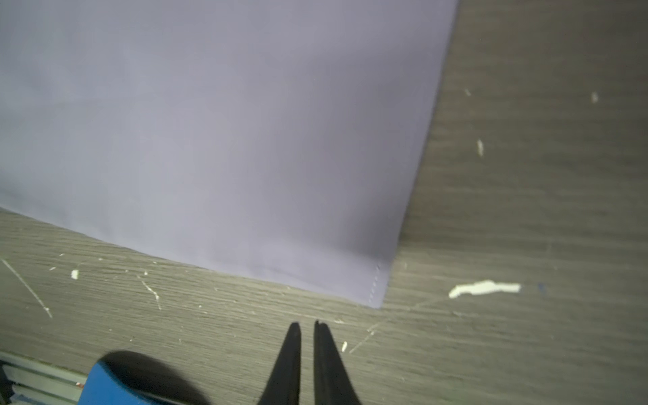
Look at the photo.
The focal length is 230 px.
[request] I'm wondering how far the lavender skirt seen at (228, 140) is from the surface at (109, 94). Report lengths in meters.
[reply] 0.079 m
[request] Which is closest to the camera between the surface at (320, 352) and the lavender skirt seen at (228, 140)?
[reply] the surface at (320, 352)
[request] i need the depth for the surface at (543, 304)
Report lengths in meters.
[reply] 0.119 m
[request] The surface at (64, 306): how much farther than the surface at (230, 201)? Report lengths in meters.
[reply] 0.075 m
